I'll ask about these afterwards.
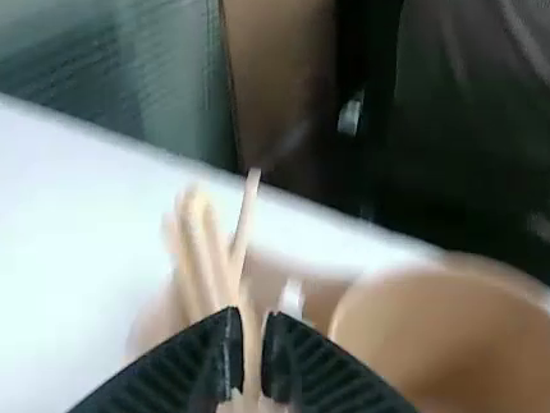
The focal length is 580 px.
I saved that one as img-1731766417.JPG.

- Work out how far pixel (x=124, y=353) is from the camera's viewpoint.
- 382 mm
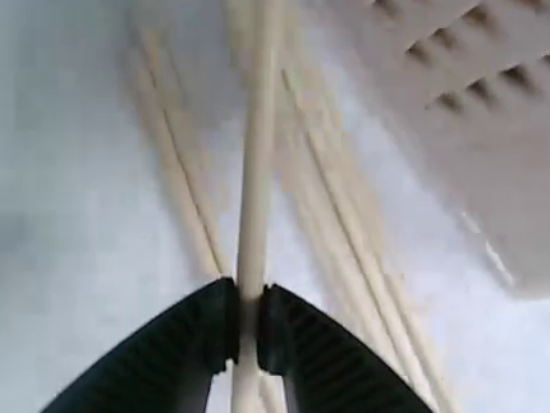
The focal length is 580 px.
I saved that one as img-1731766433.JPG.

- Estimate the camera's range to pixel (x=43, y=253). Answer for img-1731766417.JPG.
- 453 mm
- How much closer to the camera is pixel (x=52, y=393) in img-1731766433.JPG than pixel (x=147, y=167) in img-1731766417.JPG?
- 374 mm
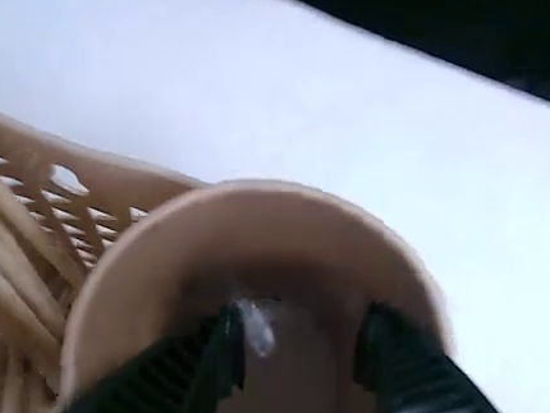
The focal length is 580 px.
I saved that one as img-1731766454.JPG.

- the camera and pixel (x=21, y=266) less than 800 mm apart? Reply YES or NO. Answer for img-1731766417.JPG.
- YES
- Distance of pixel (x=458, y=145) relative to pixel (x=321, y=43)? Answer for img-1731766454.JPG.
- 104 mm
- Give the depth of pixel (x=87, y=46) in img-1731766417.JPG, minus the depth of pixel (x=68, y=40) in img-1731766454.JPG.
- 593 mm
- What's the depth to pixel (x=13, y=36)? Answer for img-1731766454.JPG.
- 344 mm
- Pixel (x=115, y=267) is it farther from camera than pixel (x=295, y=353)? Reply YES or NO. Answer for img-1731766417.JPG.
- YES
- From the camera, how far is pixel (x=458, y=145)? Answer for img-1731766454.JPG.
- 338 mm
